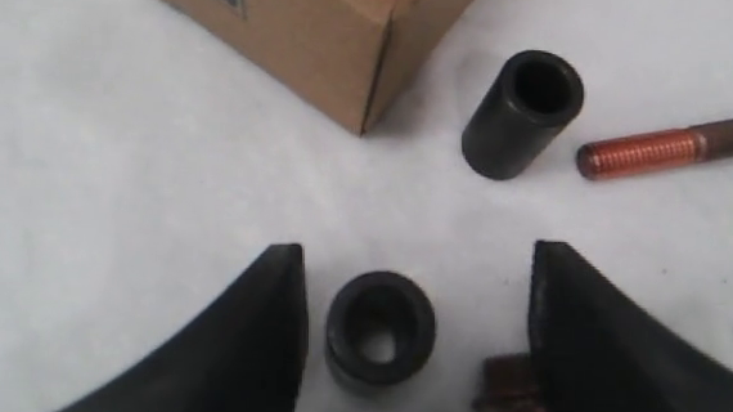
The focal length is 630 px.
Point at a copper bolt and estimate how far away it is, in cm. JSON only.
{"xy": [701, 140], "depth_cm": 16.0}
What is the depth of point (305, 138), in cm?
15.2
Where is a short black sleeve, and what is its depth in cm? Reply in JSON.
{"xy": [380, 330], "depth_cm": 13.6}
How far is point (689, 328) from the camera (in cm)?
14.9
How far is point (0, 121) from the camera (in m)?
0.142
